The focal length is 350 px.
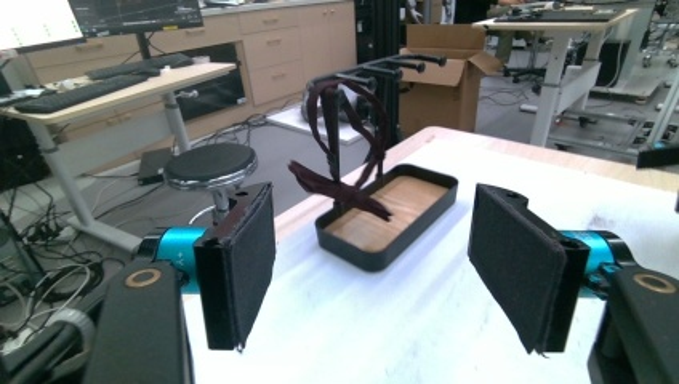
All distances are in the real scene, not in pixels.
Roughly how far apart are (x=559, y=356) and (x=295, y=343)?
0.716 ft

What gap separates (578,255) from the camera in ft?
0.215

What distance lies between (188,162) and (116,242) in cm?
56.3

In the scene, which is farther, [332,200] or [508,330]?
[332,200]

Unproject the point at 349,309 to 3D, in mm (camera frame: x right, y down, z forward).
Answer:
(10, 112, 333)

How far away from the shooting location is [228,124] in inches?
104.37

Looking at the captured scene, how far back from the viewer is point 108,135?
1503 millimetres

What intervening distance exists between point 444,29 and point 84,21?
1.906 meters

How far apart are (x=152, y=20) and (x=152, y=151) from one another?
97.8 cm

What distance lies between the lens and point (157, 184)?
1.958m

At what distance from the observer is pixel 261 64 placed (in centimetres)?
268.5

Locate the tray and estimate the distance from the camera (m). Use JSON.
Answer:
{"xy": [388, 216], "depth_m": 0.403}

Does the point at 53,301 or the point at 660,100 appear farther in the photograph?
the point at 660,100

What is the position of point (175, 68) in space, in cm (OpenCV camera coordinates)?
(-72.7, -55.1, 153.1)

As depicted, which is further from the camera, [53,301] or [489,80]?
[489,80]

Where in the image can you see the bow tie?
(340, 188)

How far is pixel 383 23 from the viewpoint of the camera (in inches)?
53.06

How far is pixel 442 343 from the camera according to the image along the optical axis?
296 millimetres

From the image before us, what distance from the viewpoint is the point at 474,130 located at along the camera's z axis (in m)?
2.413
